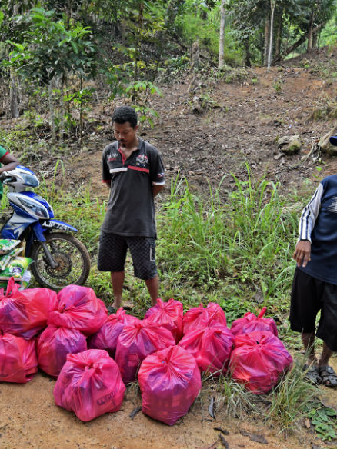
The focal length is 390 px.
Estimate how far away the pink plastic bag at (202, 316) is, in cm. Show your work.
Opposite edges: (183, 321), (224, 313)
Actual span ≈ 32.2 cm
Span in the image = √((224 - 183)² + (321 - 313)²) = 42 px
Distance = focal length × actual span / span in the image = 390 × 32.2 / 42 = 299.0 cm
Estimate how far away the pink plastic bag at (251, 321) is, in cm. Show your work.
Opposite edges: (230, 327), (277, 327)
Actual span ≈ 35.3 cm
Span in the image = 277 - 230 = 47 px
Distance = focal length × actual span / span in the image = 390 × 35.3 / 47 = 292.9 cm
